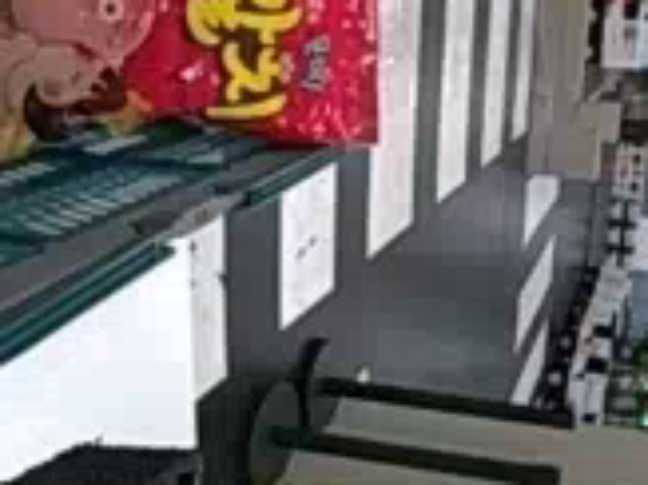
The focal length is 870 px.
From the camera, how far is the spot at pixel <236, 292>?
around 95.5 in

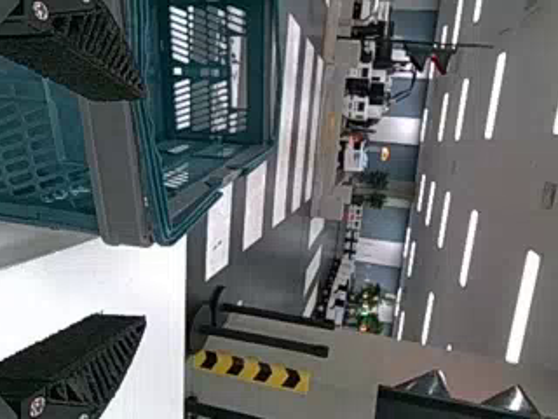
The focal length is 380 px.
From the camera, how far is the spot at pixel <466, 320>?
around 223.7 in

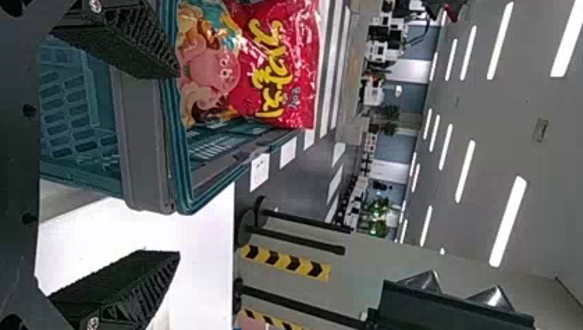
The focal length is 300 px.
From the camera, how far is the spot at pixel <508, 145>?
around 162.4 in

